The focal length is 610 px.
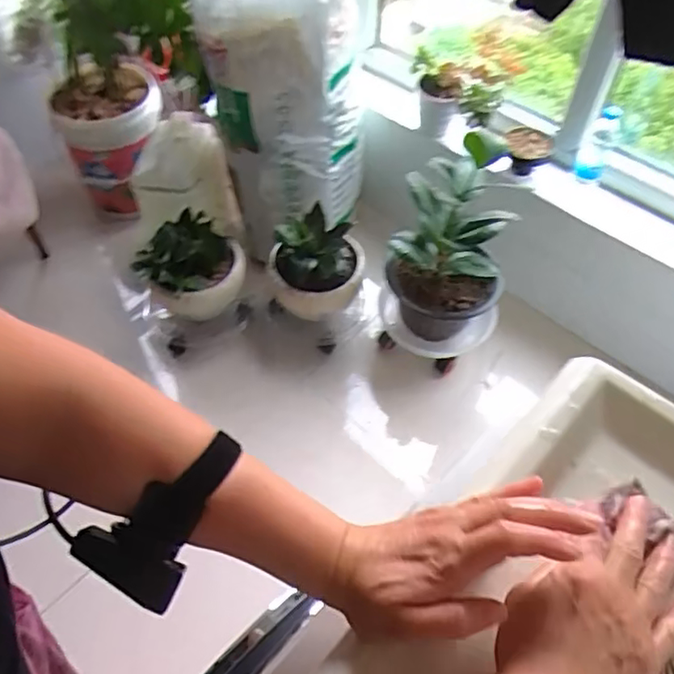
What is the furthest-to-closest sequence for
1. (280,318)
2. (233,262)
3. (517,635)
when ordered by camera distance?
(280,318)
(233,262)
(517,635)

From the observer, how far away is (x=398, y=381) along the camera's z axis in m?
1.63

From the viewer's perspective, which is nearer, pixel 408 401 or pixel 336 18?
pixel 336 18

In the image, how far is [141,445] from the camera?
1.141 ft

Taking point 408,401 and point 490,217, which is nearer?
point 490,217

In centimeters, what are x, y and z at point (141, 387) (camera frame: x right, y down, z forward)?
(-11.8, 3.0, 36.4)

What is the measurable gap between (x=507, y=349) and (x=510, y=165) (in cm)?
50.9

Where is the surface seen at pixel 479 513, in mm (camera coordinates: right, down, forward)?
(87, 108, 370)

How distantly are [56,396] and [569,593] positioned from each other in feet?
1.05

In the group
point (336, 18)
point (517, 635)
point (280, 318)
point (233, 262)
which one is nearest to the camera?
point (517, 635)

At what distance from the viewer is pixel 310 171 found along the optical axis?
1.51 meters

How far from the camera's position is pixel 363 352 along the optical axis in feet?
5.33

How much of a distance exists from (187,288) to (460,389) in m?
0.74

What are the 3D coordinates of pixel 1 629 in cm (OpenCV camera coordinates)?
(-15.8, 13.8, 28.5)

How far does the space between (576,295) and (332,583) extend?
1.33 metres

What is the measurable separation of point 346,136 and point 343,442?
2.513 feet

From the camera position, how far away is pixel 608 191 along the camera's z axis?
4.578 ft

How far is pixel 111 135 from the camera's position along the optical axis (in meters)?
1.59

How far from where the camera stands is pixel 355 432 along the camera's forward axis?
5.056 feet

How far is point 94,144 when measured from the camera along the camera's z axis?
1619 millimetres

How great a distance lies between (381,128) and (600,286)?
0.72 metres

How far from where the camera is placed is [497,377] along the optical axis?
5.769ft

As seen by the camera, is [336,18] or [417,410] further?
[417,410]
